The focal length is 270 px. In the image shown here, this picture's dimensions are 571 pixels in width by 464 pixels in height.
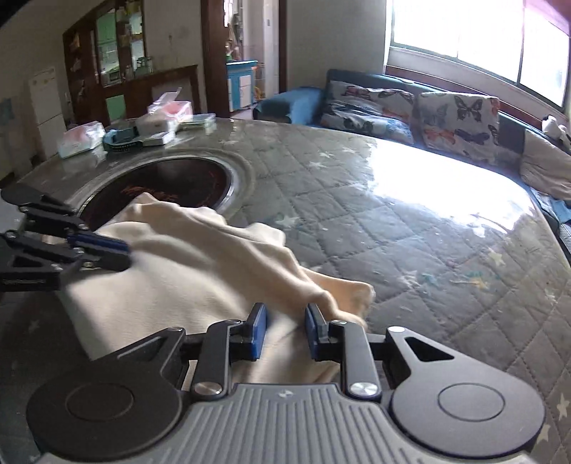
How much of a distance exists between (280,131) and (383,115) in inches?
50.19

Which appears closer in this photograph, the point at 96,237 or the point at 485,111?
the point at 96,237

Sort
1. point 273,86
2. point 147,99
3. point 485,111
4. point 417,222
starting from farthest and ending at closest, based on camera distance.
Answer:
point 273,86 → point 147,99 → point 485,111 → point 417,222

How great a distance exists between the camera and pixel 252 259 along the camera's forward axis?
165 millimetres

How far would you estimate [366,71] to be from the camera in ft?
4.916

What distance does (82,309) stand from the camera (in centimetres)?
15.0

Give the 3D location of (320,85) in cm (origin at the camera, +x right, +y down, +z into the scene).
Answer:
(24.7, -120.3, 167.5)

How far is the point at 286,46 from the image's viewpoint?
156.6cm

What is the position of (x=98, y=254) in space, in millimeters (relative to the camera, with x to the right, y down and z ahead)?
(-156, 5, 178)

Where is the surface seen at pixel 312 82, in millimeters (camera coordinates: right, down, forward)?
(185, -1237, 1683)

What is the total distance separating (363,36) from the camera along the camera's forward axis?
133.6 cm

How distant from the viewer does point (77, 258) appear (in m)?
0.156

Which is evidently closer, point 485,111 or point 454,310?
point 454,310

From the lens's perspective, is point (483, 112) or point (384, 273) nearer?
point (384, 273)

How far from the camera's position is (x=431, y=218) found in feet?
0.853

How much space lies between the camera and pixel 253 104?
3.162 metres

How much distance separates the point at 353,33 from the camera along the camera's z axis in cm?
134.1

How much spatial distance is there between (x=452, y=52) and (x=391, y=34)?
584mm

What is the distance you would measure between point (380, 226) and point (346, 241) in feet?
0.148

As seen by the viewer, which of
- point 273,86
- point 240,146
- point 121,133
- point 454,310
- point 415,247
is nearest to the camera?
point 454,310

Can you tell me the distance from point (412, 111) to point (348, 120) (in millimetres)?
472

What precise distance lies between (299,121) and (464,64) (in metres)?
1.839

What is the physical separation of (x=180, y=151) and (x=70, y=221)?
27.1cm
